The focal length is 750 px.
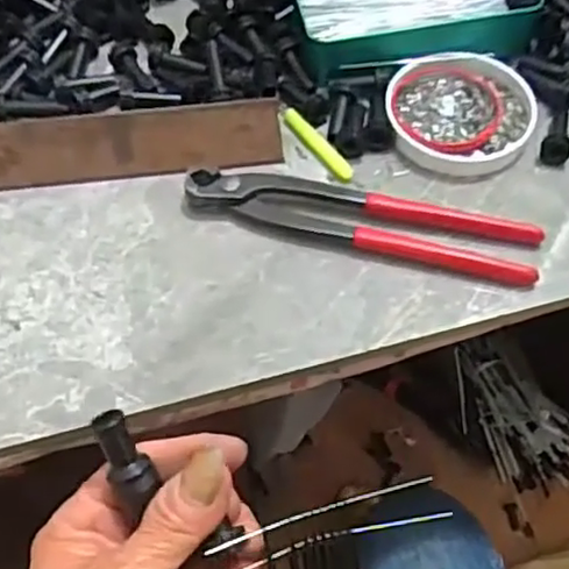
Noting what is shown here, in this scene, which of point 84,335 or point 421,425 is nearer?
point 84,335

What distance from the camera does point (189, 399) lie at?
385 millimetres

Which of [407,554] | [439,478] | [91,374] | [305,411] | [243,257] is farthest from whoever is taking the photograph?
[439,478]

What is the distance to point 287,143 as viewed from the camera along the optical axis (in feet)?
1.564

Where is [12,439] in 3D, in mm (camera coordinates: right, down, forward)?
(-134, 76, 369)

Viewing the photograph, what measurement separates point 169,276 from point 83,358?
66 millimetres

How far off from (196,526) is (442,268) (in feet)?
0.702

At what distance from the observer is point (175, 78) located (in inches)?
19.54

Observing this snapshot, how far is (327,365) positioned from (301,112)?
0.169 metres

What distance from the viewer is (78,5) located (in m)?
0.529

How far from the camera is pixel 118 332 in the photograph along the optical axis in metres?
0.402

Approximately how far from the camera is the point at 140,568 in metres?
0.257

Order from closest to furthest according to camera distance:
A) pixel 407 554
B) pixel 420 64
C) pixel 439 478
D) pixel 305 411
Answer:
1. pixel 420 64
2. pixel 407 554
3. pixel 305 411
4. pixel 439 478

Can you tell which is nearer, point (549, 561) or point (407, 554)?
point (407, 554)

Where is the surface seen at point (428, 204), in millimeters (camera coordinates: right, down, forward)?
(83, -46, 439)

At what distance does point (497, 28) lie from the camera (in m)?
0.509

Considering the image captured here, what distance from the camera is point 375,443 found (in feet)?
3.986

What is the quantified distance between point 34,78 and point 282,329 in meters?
0.240

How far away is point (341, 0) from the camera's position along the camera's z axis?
51.7 cm

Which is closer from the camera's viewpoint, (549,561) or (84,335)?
(84,335)

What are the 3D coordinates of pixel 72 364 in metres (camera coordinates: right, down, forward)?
(-0.109, 0.042, 0.390)

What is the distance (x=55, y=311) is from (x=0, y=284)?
3.7cm

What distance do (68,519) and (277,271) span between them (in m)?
0.188
